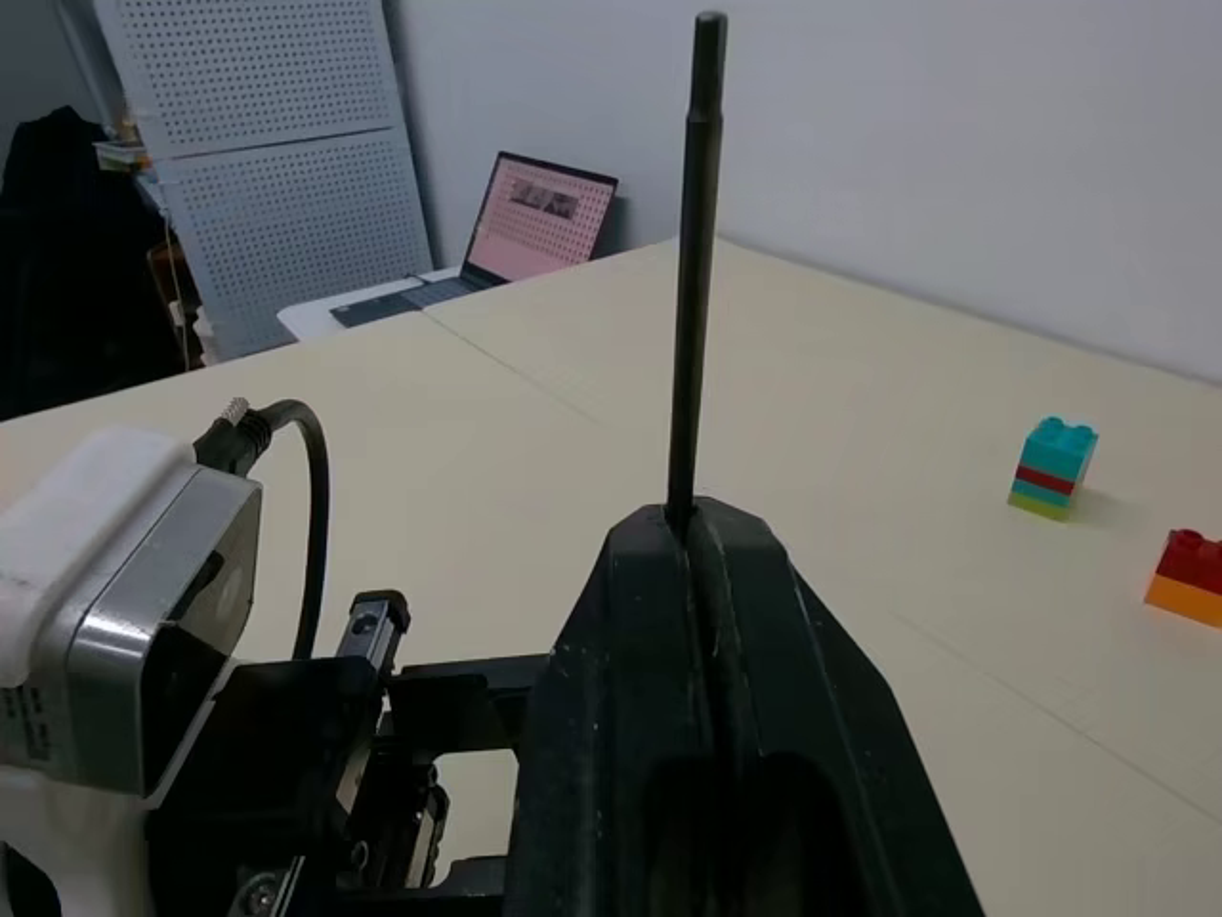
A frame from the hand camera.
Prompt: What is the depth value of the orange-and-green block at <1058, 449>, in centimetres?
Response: Estimated at 40.9 centimetres.

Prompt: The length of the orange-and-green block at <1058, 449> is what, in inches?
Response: 2.1 inches, roughly.

